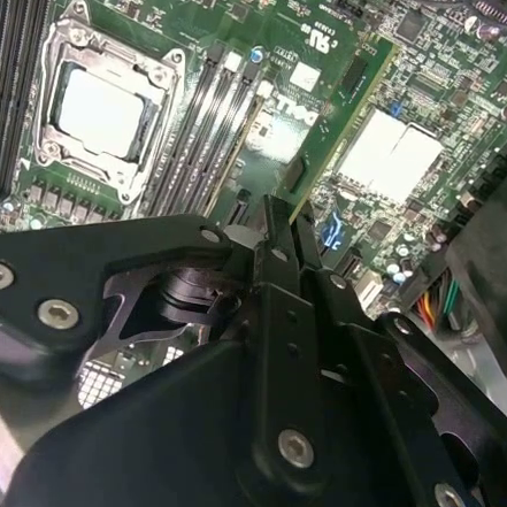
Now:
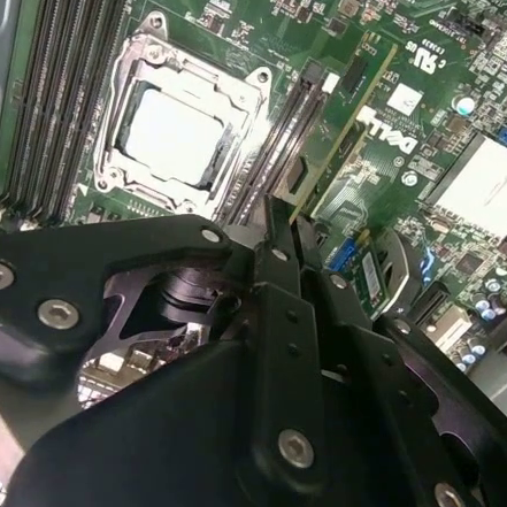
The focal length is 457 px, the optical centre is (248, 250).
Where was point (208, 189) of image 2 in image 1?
[136, 161]
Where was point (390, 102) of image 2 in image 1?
[292, 80]
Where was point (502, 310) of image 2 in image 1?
[410, 273]
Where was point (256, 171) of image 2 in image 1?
[178, 145]
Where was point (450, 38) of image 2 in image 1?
[338, 21]
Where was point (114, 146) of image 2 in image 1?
[49, 123]
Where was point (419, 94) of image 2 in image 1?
[317, 72]
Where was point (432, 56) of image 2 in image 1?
[325, 37]
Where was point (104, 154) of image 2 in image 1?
[41, 130]
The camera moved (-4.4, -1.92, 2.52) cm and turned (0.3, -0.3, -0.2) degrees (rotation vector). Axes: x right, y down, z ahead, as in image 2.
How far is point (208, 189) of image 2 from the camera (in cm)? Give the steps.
Match in image 1: (136, 161)
Lens distortion: small
Corrected for the turn = (136, 161) rotated by (-0.3, 0.3, 0.2) degrees = (139, 163)
Shift in x = 139 − 208 = -69 px
Pixels from centre = 139 − 248 = -109 px
Depth = (focal length × move right − pixels from centre × move ahead) / shift = (457 × (-4.4) − (-109) × 2.52) / (-69) = (-2010.8 − (-274.68)) / (-69) = -1736.12 / (-69) = 25.2 cm
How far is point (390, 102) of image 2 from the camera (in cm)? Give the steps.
Match in image 1: (292, 80)
Lens distortion: small
Corrected for the turn = (292, 80) rotated by (-0.3, 0.3, 0.2) degrees = (295, 83)
Shift in x = 295 − 390 = -95 px
Pixels from centre = 295 − 248 = 47 px
Depth = (focal length × move right − pixels from centre × move ahead) / shift = (457 × (-4.4) − 47 × 2.52) / (-95) = (-2010.8 − 118.44) / (-95) = -2129.24 / (-95) = 22.4 cm
